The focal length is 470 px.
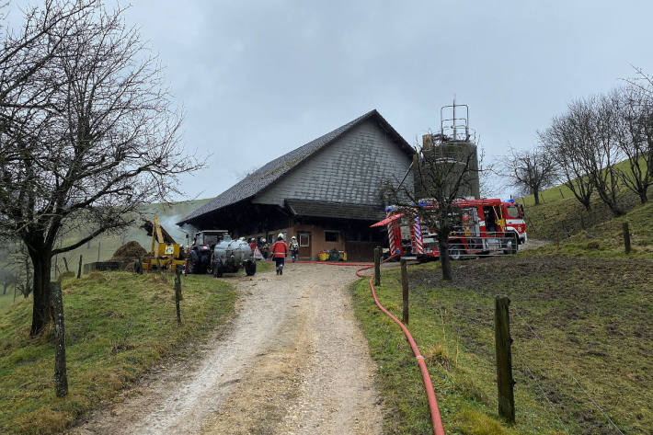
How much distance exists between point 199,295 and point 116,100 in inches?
268

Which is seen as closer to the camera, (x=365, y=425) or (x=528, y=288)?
(x=365, y=425)

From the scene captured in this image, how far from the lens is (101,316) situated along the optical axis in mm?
13727

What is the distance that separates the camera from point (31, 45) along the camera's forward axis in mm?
7711

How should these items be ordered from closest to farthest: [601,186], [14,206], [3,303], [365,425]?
1. [365,425]
2. [14,206]
3. [601,186]
4. [3,303]

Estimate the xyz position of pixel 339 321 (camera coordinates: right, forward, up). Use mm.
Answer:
(343, 12016, -2671)

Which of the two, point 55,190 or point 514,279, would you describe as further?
point 514,279

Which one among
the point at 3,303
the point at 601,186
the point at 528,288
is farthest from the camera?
the point at 3,303

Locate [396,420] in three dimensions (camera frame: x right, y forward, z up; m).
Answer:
(0.89, 5.91, -2.57)

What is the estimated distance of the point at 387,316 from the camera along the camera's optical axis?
11.4 meters

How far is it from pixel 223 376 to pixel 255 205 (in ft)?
76.7

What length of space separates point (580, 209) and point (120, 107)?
3673 centimetres

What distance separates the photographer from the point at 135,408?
6.91 meters

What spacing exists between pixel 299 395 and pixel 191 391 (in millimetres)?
1795

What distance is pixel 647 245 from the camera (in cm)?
1939

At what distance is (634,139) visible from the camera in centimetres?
2808

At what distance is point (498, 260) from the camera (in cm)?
2072

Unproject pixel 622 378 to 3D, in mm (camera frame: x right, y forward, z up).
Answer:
(5549, 8773, -3020)

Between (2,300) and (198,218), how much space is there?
5559 cm

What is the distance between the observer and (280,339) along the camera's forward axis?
1038 centimetres

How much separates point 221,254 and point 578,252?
16167 millimetres

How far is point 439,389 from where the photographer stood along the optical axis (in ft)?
21.9

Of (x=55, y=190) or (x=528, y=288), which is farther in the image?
(x=528, y=288)
